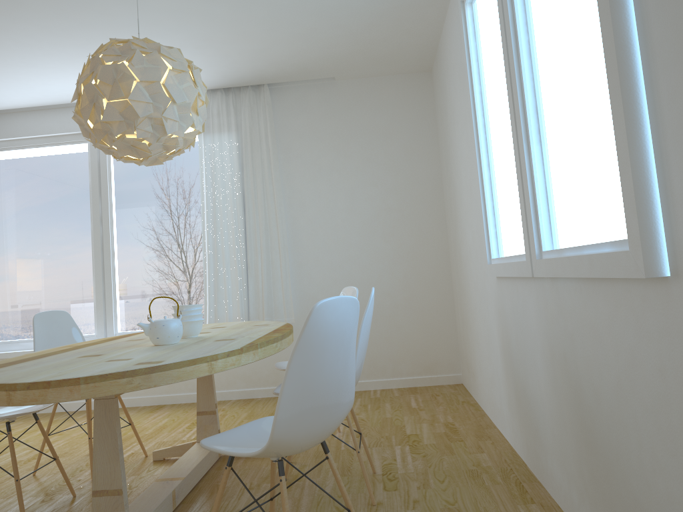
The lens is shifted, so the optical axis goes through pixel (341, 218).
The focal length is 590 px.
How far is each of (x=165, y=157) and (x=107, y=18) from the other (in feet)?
4.57

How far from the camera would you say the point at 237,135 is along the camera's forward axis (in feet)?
17.1

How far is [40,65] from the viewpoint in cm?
439

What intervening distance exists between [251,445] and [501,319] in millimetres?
1695

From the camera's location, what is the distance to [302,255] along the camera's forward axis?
16.8 feet

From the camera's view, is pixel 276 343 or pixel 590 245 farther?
pixel 276 343

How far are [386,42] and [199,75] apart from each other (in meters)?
1.94

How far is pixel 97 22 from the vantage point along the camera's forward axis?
3773 mm

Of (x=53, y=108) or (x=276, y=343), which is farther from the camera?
(x=53, y=108)

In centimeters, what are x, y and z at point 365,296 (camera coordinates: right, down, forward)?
(20, 66, 505)

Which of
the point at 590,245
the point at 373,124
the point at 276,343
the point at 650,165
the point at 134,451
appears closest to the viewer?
the point at 650,165

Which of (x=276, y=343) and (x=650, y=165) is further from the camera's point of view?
(x=276, y=343)

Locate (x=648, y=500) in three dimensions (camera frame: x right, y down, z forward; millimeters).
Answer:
(774, 710, 1488)

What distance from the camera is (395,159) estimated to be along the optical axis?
5.15 m

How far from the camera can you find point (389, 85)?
522 cm

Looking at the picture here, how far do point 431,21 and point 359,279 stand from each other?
2176 mm

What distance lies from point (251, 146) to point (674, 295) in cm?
426

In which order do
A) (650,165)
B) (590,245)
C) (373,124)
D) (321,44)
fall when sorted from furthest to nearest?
1. (373,124)
2. (321,44)
3. (590,245)
4. (650,165)

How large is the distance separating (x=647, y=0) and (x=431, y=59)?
3731 mm

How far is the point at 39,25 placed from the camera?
3.75m

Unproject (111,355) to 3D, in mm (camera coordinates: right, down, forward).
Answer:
(-907, 536, 2323)

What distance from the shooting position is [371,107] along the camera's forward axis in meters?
5.21

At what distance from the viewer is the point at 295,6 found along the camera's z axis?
3.77 metres
